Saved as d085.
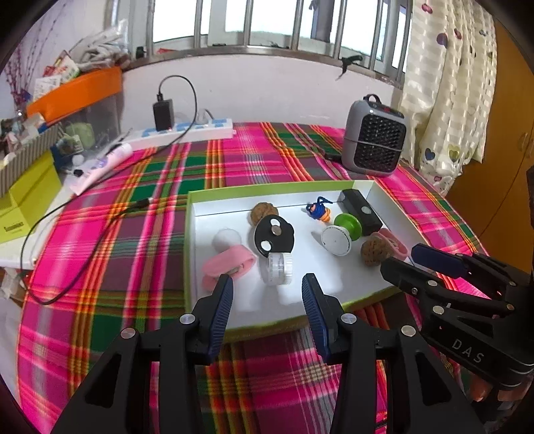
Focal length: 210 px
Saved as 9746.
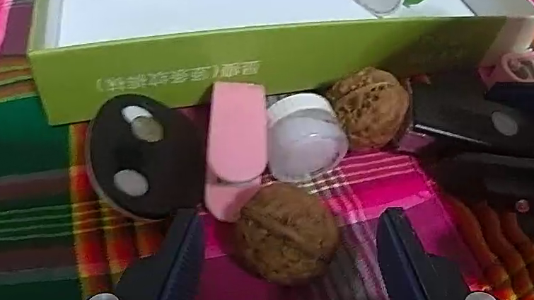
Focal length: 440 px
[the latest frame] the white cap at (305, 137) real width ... 2.6 cm
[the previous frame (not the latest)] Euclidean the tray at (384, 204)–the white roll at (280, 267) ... 17.7 cm
